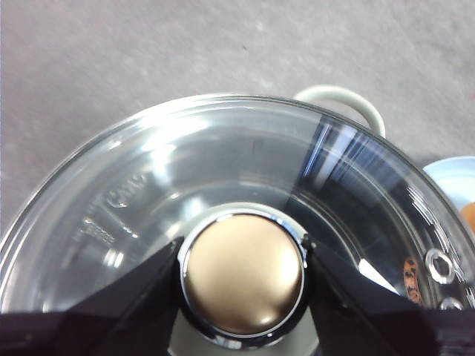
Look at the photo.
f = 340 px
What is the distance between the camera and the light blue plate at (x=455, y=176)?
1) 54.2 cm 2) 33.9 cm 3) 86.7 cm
2
